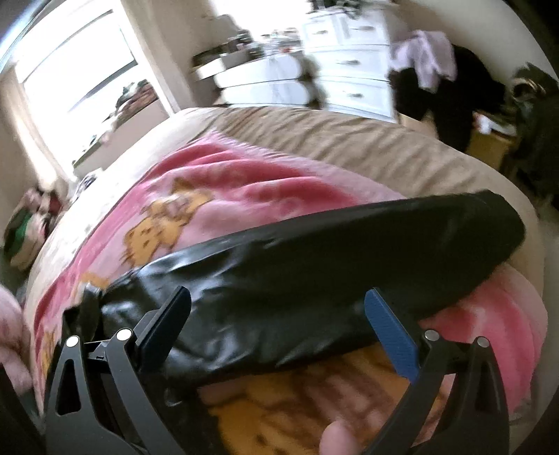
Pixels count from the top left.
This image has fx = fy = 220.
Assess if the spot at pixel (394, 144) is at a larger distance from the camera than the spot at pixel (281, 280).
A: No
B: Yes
B
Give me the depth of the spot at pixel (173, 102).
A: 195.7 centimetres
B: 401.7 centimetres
A
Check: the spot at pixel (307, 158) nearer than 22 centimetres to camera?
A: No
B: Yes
A
